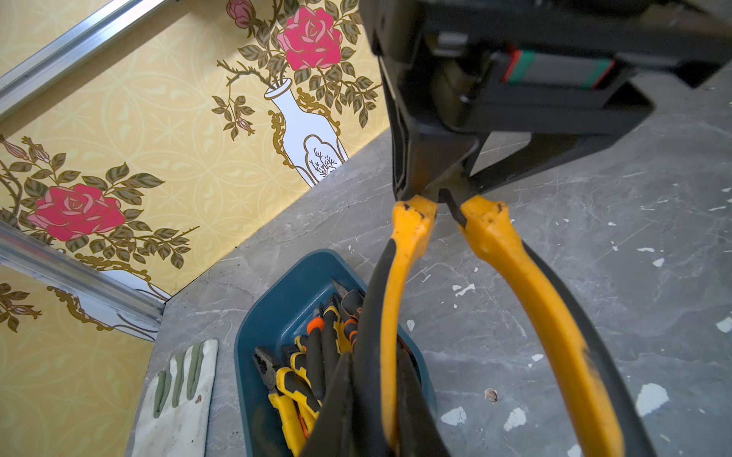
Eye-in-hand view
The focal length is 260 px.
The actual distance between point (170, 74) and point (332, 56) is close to 306 millimeters.
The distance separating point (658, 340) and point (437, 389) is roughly 176 millimeters.
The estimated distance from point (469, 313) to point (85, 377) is 649 millimeters.
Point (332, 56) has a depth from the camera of 551 millimeters.
